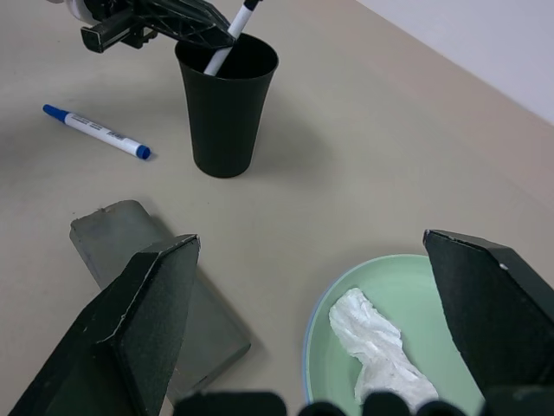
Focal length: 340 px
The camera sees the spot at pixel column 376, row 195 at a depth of 34.3 centimeters.
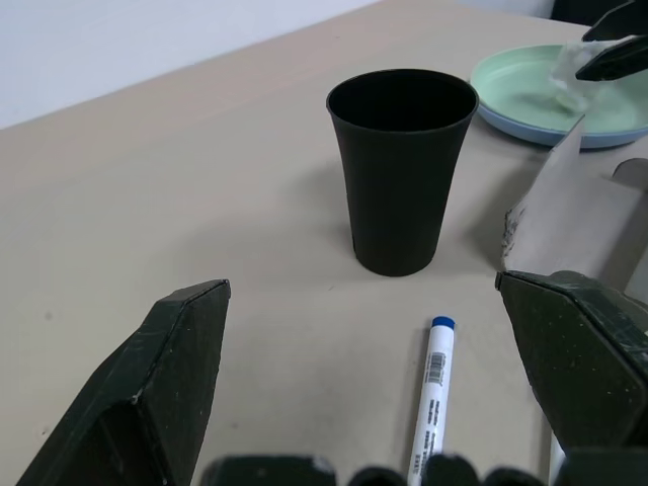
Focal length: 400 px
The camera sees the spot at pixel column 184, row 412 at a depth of 6.9 centimeters.
